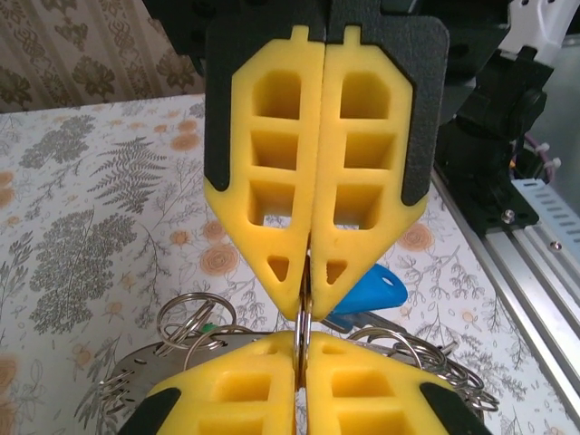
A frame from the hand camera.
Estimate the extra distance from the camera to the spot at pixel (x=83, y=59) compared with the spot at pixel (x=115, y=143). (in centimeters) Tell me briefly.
7.5 cm behind.
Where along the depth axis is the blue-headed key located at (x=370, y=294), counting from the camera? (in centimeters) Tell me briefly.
Maybe 8.5 cm.
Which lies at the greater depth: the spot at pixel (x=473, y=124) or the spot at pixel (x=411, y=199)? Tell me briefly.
The spot at pixel (x=473, y=124) is farther.
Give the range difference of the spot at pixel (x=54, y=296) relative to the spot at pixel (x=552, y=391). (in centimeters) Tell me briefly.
7.1 cm more distance.
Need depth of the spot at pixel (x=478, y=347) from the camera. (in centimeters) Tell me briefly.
It's about 28.9 cm away.
